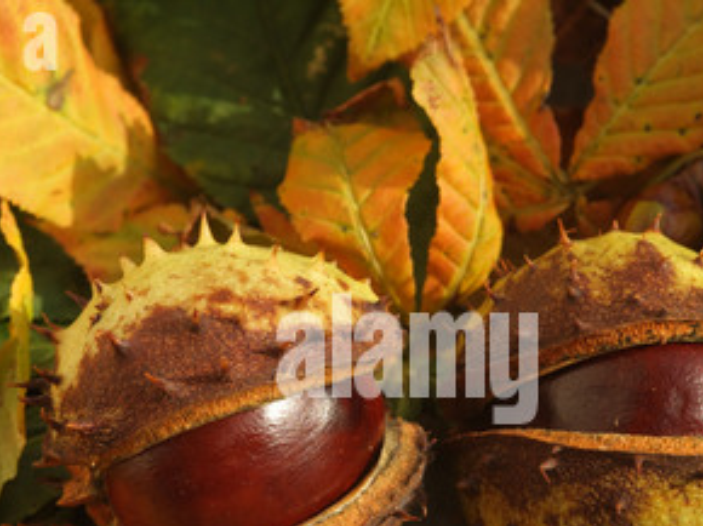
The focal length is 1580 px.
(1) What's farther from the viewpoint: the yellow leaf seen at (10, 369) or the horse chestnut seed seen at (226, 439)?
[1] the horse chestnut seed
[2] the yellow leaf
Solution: [2] the yellow leaf
